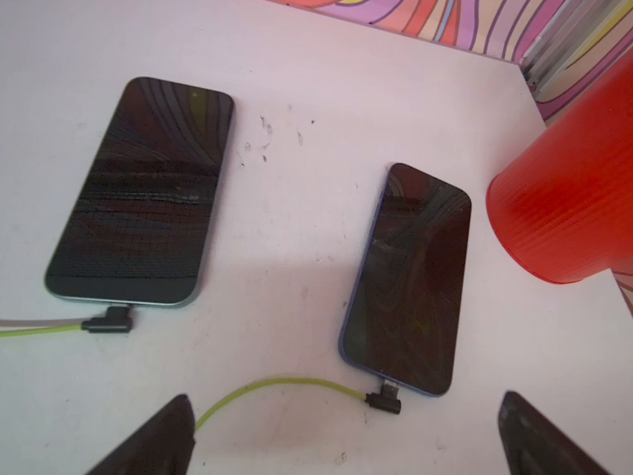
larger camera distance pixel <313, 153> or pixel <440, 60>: pixel <440, 60>
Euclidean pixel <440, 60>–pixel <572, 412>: 0.326 m
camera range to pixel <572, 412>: 0.190 m
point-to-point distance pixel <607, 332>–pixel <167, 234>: 0.319 m
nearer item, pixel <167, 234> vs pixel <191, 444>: pixel <191, 444>
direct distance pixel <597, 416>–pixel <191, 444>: 0.250 m
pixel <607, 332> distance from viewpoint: 0.221 m
